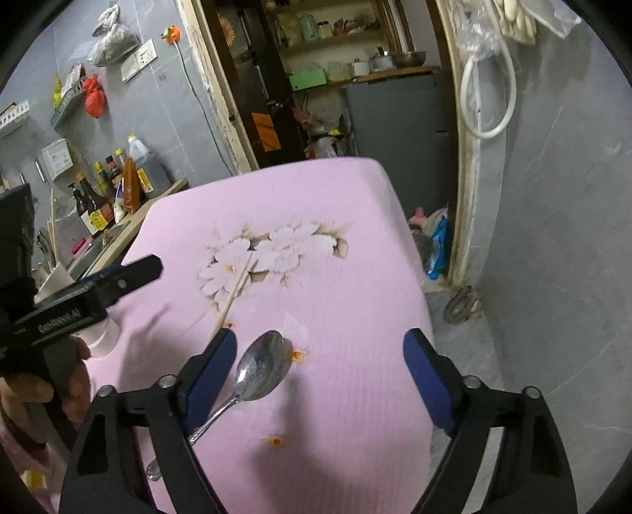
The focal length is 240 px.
The camera is separated from point (224, 273) by 11 inches.
The camera is separated from point (378, 274) by 8 inches.
The camera is separated from point (389, 445) by 4 inches.
